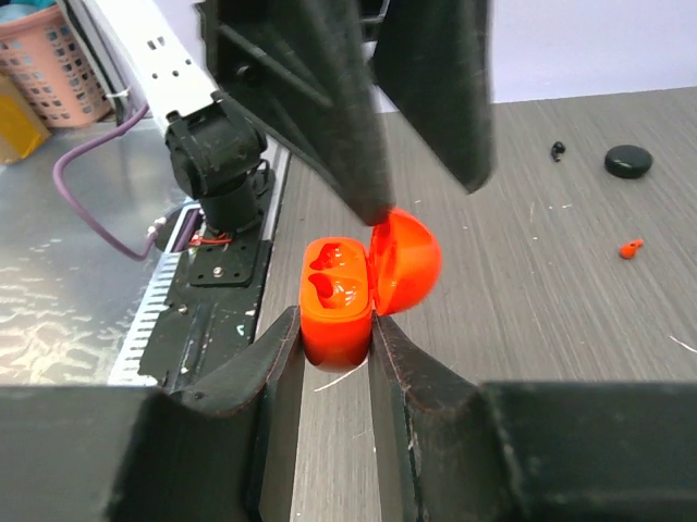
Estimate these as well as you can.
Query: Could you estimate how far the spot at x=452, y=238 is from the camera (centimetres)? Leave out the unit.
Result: 46.4
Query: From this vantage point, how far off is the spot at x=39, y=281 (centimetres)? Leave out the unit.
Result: 48.7
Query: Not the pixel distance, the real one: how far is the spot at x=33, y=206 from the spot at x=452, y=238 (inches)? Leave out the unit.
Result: 22.5
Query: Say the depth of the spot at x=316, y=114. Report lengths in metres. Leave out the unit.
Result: 0.136
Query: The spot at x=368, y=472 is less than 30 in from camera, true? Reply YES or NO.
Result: YES
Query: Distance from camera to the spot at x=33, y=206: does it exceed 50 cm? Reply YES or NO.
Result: YES
